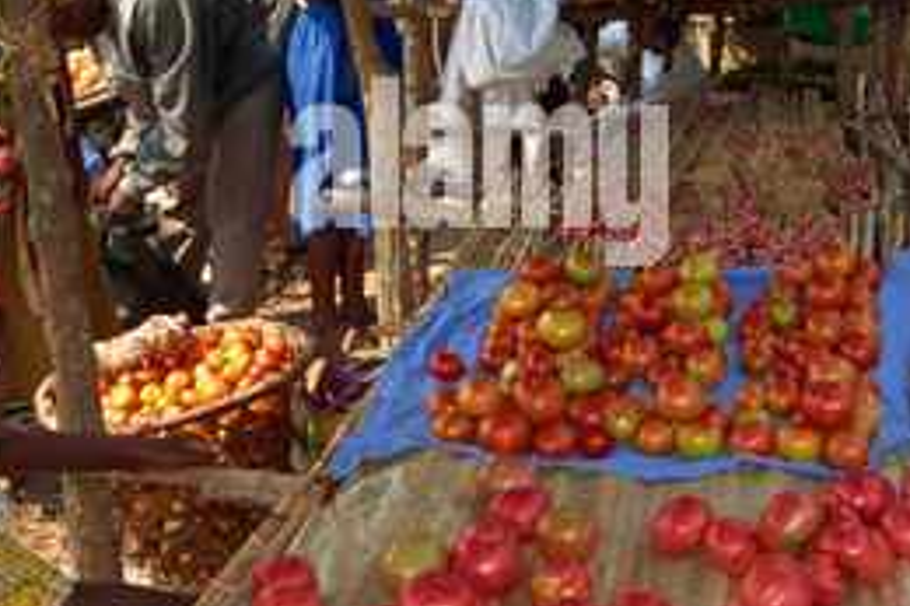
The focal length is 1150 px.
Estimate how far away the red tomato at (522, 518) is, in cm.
228.5
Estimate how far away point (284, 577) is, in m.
2.12
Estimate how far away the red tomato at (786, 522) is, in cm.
212.1
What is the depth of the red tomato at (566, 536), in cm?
219.5
